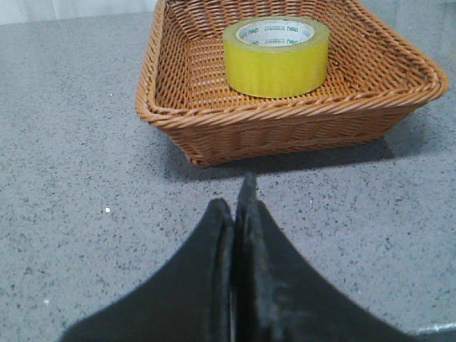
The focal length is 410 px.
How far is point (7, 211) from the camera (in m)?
0.323
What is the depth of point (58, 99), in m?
0.482
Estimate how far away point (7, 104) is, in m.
0.479
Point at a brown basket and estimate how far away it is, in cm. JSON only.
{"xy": [224, 132], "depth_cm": 30.8}
